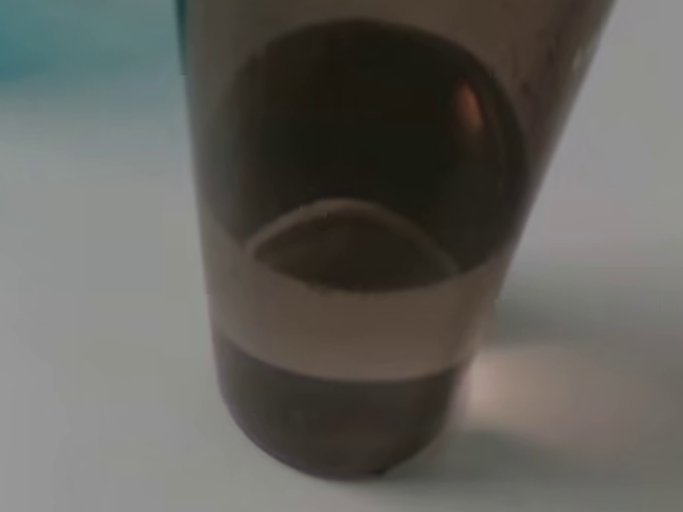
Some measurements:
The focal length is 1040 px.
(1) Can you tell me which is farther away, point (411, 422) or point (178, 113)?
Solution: Point (178, 113) is the more distant one.
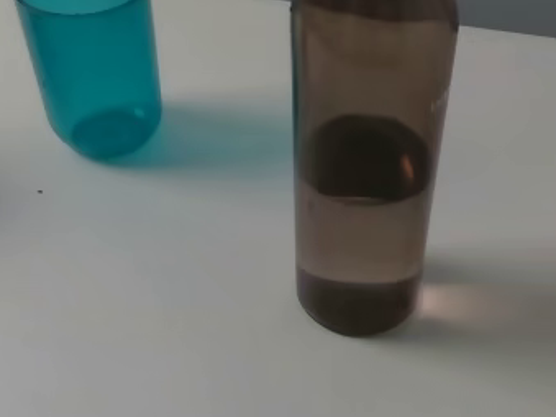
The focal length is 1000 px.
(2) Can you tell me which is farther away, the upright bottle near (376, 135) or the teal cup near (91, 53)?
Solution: The teal cup is the more distant one.
